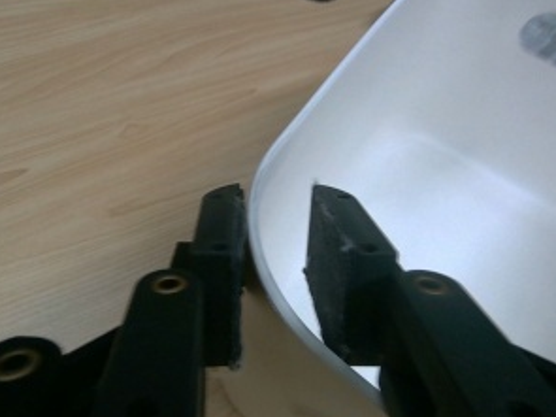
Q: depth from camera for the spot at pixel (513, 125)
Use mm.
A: Around 275mm.
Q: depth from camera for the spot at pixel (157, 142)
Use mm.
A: Around 276mm.
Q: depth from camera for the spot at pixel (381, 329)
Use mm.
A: Around 80mm.
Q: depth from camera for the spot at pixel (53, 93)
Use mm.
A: Around 283mm.
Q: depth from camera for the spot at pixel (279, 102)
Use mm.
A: Around 321mm.
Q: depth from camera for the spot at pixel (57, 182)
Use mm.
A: Around 245mm.
